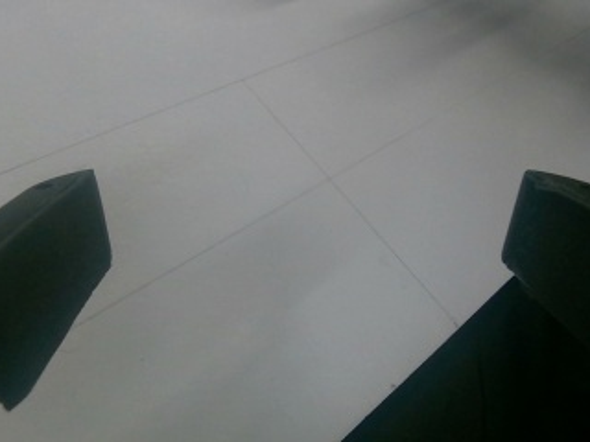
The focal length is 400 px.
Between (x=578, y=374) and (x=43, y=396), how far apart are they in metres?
0.253

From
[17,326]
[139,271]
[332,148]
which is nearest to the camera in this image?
[17,326]

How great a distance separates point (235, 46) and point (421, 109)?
0.140m

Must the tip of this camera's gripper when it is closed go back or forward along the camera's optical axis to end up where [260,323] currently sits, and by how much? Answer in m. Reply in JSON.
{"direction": "forward", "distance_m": 0.084}

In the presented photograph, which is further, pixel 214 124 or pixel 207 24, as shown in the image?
pixel 207 24

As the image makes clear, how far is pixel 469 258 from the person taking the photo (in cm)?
23.5

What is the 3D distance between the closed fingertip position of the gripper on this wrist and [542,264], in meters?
0.057

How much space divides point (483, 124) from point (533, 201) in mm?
238

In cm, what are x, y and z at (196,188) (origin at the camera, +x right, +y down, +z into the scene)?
(-5.5, -1.8, 22.0)

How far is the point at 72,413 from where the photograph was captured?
6.22 inches

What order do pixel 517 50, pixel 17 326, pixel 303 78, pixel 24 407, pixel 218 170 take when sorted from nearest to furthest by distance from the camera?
pixel 17 326, pixel 24 407, pixel 218 170, pixel 303 78, pixel 517 50

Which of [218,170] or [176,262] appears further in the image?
[218,170]

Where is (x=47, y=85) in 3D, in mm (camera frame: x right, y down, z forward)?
(-149, -81, 233)

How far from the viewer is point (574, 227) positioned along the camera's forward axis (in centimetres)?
7.4

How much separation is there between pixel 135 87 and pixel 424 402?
24.0 cm

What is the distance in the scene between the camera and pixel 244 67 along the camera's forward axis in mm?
274

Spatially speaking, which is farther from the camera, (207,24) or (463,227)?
(207,24)

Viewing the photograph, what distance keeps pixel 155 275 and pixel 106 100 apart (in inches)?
4.66

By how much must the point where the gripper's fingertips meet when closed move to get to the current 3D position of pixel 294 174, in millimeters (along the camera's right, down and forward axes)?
(-2, -23, 130)

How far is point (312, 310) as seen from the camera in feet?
0.657

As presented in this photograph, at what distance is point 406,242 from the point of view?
0.760 ft

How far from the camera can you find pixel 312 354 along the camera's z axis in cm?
19.0

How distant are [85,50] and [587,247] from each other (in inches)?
11.19

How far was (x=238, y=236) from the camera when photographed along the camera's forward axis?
0.694 ft

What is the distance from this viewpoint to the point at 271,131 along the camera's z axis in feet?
0.821

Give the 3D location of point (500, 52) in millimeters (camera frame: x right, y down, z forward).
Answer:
(173, -142, 341)

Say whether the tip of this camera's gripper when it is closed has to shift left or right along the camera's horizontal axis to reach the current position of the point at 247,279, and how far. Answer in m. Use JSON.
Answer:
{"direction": "left", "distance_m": 0.025}
